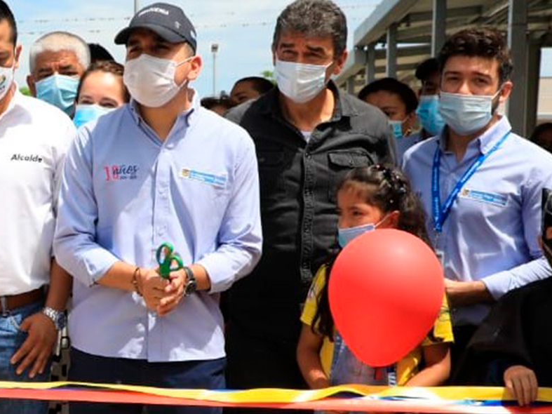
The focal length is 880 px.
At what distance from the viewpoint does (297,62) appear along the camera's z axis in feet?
12.7

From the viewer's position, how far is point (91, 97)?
4530mm

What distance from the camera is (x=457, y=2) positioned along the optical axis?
46.0 feet

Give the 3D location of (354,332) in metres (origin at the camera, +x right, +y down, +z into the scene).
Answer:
(0.27, 0.43, 2.98)

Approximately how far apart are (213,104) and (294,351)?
3.14m

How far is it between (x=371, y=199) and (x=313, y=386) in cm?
75

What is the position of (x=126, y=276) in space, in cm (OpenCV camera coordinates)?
(-54, 25, 319)

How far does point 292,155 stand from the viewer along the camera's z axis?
3899 millimetres

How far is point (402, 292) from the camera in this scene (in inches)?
113

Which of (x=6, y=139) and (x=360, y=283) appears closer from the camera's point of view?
(x=360, y=283)

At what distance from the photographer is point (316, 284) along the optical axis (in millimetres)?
3492

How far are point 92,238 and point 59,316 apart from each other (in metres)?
0.45

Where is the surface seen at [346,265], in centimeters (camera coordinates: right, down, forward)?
(24, 20, 294)

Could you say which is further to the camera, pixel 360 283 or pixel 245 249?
pixel 245 249

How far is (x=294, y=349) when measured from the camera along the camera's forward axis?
12.6ft

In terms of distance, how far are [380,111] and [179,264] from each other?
4.74 feet

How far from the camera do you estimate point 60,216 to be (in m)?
3.37

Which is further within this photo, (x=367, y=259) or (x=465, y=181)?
(x=465, y=181)

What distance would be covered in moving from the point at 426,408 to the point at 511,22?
8.48 meters

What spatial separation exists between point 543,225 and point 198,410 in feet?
4.71

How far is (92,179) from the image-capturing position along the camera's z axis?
11.2 ft
